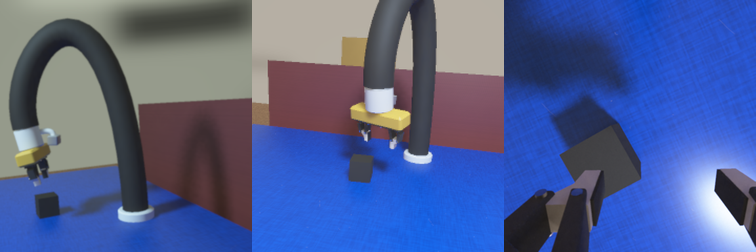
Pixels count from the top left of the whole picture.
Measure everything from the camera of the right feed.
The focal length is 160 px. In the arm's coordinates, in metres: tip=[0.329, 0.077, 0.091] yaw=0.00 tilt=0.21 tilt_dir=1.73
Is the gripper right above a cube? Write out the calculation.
Cube: at (606, 158)
Spot straight below the gripper: (648, 146)
Offset right in the image ≈ -0.039 m
Offset up in the image ≈ 0.000 m
Image right, in the arm's axes = (cos(yaw), sin(yaw)) = (cos(0.00), sin(0.00)) = (1.000, 0.000)
Image up, in the arm's axes = (-sin(yaw), cos(yaw)) = (0.000, 1.000)
Move = offset right · image right + offset up · image up = -0.039 · (1.000, 0.000) + 0.000 · (0.000, 1.000) = (-0.039, 0.000) m
Goal = tip + move = (0.329, 0.077) + (-0.039, 0.000) = (0.290, 0.077) m
Distance to move = √((-0.039)² + 0.000²) = 0.039 m
Lined up (within 0.02 m)? 0.039 ≥ 0.02, so no
